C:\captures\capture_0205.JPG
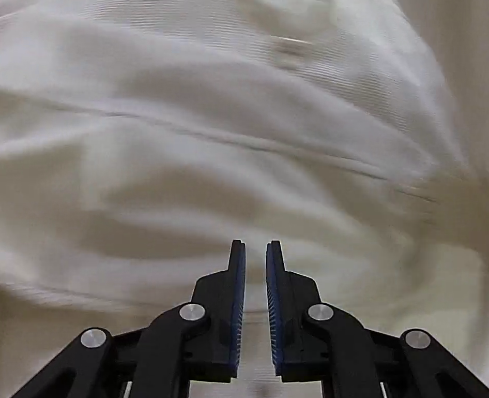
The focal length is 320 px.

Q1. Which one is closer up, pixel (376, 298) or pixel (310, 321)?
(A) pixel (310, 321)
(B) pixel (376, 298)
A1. (A)

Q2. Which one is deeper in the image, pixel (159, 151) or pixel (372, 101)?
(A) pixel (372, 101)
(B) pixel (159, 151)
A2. (A)

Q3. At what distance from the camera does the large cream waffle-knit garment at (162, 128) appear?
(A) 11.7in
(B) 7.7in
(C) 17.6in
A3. (B)

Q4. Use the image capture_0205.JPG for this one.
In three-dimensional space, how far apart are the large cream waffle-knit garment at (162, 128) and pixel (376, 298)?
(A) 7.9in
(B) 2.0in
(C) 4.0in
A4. (A)

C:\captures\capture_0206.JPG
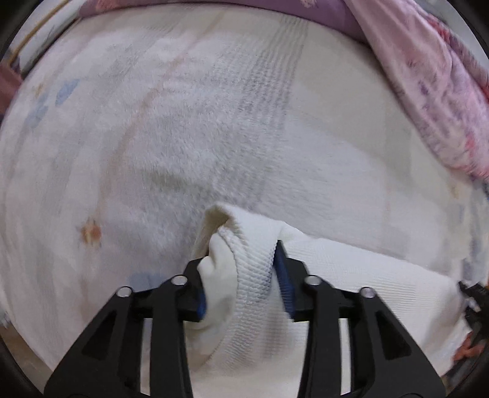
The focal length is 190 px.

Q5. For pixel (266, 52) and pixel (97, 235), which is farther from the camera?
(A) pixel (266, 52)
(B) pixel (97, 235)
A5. (A)

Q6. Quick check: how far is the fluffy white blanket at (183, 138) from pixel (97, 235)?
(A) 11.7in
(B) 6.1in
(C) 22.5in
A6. (B)

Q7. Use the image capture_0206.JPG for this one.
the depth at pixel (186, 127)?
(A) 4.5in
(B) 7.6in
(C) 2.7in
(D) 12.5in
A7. (B)

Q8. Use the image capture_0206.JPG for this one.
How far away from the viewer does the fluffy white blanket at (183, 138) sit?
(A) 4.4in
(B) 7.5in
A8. (B)

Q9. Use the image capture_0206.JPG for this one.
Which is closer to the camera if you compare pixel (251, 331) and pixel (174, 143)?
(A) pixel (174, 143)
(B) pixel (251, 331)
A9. (B)

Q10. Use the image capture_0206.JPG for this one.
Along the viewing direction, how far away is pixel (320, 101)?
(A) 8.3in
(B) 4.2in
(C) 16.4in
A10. (A)

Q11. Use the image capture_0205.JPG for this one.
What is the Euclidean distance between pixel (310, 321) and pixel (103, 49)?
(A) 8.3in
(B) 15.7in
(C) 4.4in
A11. (A)

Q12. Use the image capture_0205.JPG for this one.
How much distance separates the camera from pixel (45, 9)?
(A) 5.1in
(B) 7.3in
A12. (B)

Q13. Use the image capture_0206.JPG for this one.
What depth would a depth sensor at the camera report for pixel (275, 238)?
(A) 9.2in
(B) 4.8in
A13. (B)

